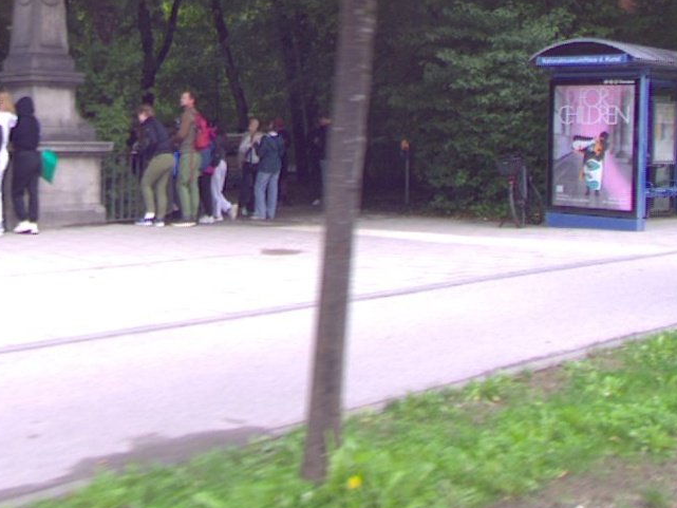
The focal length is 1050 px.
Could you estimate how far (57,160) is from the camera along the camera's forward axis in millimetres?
12566

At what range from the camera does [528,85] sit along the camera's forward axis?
1717cm

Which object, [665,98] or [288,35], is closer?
[665,98]

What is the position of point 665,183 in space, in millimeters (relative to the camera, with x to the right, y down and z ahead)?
(5316, -1204, 19088)

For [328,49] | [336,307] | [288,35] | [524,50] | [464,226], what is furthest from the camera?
[288,35]

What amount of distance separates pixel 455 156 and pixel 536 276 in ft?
30.0

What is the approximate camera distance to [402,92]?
1855cm

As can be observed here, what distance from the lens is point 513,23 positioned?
18.2 m

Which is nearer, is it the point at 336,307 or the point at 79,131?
the point at 336,307

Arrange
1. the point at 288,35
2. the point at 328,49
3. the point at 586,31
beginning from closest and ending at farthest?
1. the point at 586,31
2. the point at 328,49
3. the point at 288,35

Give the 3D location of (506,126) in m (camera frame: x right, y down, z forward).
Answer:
(2.60, -2.00, 17.63)

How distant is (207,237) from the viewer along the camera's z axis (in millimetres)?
12491

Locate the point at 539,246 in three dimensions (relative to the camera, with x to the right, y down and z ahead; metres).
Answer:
(2.10, -0.11, 12.21)

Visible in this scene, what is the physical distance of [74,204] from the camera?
12.8m

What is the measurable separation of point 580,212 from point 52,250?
8.68 m

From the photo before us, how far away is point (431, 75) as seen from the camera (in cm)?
1769

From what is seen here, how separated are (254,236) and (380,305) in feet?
18.0

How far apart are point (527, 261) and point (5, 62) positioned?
6605 millimetres

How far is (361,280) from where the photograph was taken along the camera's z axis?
8781 mm

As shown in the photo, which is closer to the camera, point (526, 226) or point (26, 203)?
point (26, 203)

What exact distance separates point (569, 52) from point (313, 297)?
30.4 feet

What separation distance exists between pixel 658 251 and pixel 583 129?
458 centimetres

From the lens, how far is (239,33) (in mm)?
23496
